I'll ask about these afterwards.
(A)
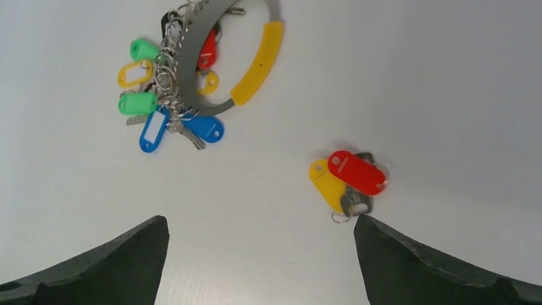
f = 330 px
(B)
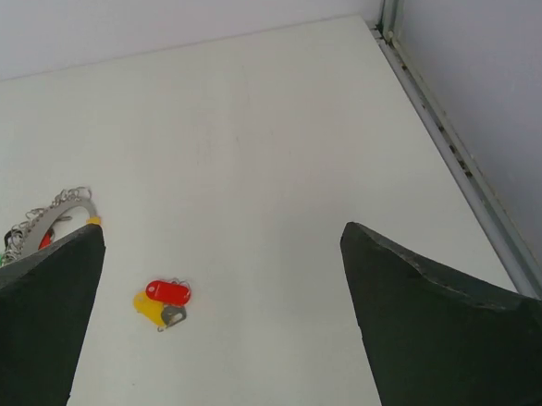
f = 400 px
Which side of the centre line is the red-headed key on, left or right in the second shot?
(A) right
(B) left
(B)
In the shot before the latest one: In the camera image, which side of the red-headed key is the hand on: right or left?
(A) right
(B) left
(B)
